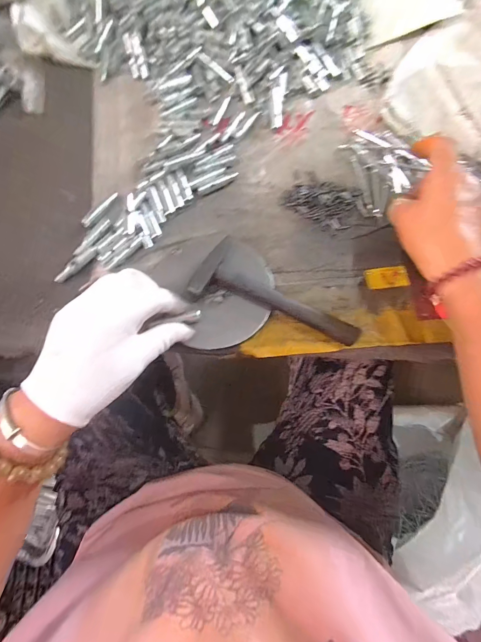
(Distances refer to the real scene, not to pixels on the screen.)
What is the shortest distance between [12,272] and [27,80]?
10.84 inches

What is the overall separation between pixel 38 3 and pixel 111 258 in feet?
1.441

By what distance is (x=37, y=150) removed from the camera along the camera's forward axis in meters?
0.394

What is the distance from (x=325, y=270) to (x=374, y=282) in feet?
0.185

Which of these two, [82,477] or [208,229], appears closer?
[208,229]

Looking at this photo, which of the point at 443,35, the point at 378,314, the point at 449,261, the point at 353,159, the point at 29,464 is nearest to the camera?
the point at 29,464

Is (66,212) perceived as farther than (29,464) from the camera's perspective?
Yes

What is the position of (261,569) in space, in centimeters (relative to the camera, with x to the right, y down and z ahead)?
(1.7, 19.4, 23.8)

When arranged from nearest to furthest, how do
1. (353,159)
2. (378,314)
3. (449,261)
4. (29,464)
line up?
1. (29,464)
2. (449,261)
3. (378,314)
4. (353,159)

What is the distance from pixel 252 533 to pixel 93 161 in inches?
17.64

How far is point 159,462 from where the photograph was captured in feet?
1.438

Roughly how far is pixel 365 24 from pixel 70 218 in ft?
1.652

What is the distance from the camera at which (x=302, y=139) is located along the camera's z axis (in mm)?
406

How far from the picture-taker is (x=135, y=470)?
1.369 ft

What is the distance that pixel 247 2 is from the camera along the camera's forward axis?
0.395 m

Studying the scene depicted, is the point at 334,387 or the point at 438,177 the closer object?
the point at 438,177

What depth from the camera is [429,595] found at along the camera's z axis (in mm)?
573

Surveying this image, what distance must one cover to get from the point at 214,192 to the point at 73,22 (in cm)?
34.1

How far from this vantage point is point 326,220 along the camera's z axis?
1.201ft

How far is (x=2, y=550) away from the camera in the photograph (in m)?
0.249

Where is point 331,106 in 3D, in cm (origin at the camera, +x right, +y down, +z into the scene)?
(12.6, -29.7, 42.5)

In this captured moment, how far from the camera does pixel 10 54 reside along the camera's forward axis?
417mm

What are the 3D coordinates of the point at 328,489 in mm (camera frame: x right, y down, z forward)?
(118, 224, 407)
